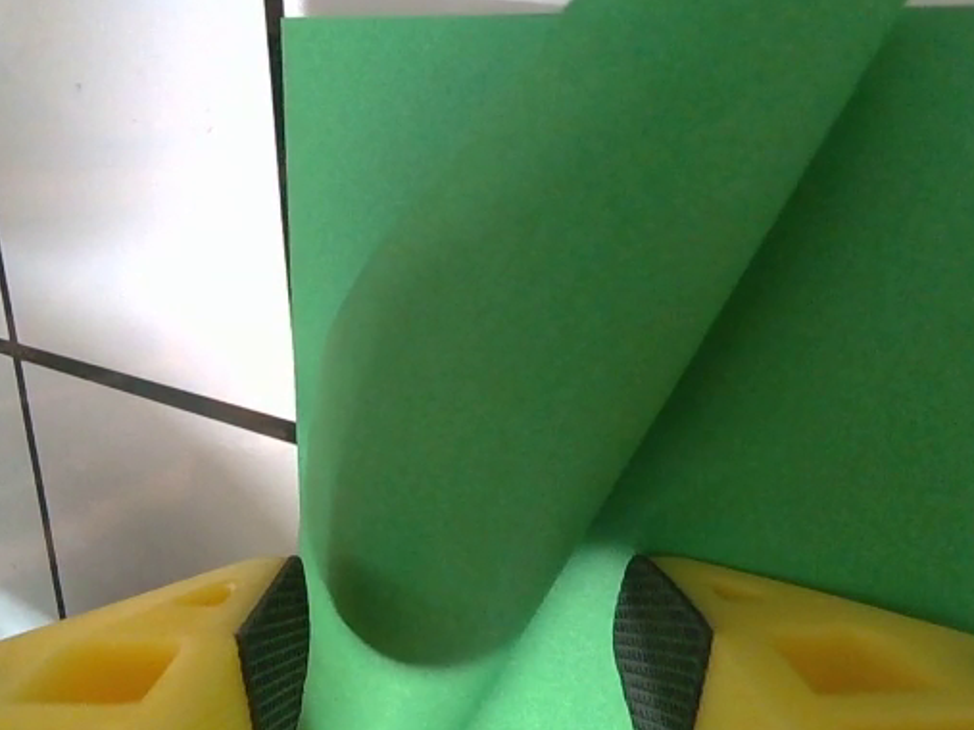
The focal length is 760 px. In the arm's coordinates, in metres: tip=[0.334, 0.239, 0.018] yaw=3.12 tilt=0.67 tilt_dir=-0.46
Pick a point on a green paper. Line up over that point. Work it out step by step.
Green paper: pixel (519, 317)
Spot straight below the gripper: (473, 591)
Offset right in the image ≈ 0.012 m
Offset up in the image ≈ 0.037 m
Image right, in the arm's axes = (cos(yaw), sin(yaw)) = (cos(3.12), sin(3.12)) = (-1.000, 0.022)
Image up, in the arm's axes = (-sin(yaw), cos(yaw)) = (-0.022, -1.000)
Move = offset right × image right + offset up × image up = 0.012 × (-1.000, 0.022) + 0.037 × (-0.022, -1.000) = (-0.013, -0.037) m
Goal = tip + move = (0.334, 0.239) + (-0.013, -0.037) = (0.321, 0.202) m
Length of the move = √((-0.013)² + (-0.037)²) = 0.039 m
Lined up before the move (within 0.02 m)? 0.039 ≥ 0.02, so no
